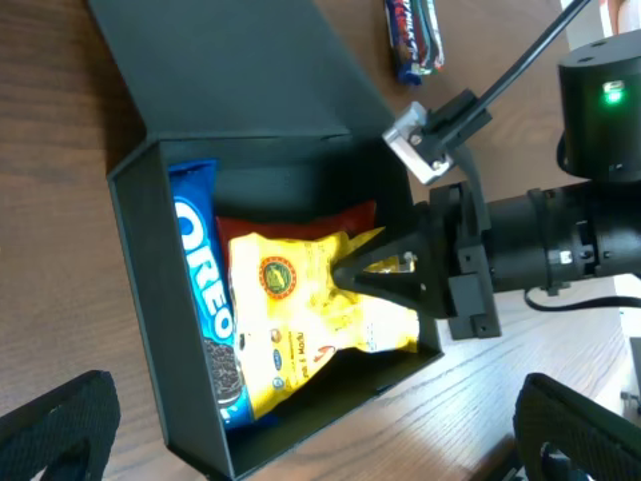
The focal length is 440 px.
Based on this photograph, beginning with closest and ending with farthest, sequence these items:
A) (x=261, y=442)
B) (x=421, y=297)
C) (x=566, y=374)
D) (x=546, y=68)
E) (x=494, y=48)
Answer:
(x=261, y=442)
(x=421, y=297)
(x=494, y=48)
(x=566, y=374)
(x=546, y=68)

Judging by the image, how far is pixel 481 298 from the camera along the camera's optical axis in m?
0.23

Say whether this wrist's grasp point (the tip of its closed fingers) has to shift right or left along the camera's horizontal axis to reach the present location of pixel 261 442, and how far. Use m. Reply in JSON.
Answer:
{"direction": "left", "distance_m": 0.032}

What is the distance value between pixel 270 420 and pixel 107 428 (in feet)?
0.66

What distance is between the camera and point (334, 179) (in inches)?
15.55

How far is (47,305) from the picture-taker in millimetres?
242

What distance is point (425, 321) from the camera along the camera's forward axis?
34.1 centimetres

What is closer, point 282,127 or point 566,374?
point 282,127

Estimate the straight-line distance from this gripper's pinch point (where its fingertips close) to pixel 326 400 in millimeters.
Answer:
215

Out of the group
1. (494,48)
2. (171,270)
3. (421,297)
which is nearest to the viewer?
(171,270)

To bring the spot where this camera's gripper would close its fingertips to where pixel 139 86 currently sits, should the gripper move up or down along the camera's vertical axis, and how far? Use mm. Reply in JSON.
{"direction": "up", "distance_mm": 113}

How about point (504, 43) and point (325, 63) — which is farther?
point (504, 43)

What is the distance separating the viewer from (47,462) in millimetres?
73

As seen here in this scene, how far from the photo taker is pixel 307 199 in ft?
1.23

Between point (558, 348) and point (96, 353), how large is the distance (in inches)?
25.93

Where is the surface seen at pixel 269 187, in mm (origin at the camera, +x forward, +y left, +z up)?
(349, 42, 42)

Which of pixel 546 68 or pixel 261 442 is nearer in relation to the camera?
pixel 261 442

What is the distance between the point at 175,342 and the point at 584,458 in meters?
0.21

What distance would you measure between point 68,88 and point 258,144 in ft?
0.40

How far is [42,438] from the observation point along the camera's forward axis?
71 mm

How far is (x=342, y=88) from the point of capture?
325 mm

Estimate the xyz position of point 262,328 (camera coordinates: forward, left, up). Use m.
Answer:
(0.279, 0.038, -0.056)

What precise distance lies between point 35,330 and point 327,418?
177mm

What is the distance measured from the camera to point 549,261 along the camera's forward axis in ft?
0.78

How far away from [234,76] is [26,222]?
0.483ft

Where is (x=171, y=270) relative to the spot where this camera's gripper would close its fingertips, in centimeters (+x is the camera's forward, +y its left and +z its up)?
(13.4, 7.7, 1.8)

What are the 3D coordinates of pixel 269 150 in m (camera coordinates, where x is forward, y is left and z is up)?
(0.294, 0.035, 0.061)
